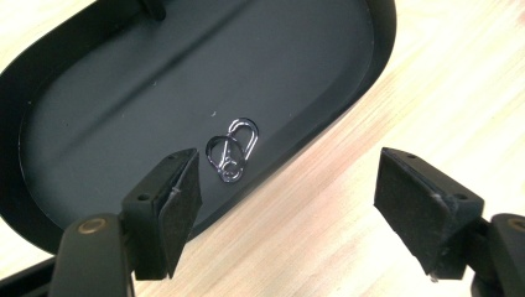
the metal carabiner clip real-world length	44 millimeters.
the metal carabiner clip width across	29 millimeters.
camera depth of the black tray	190 millimeters.
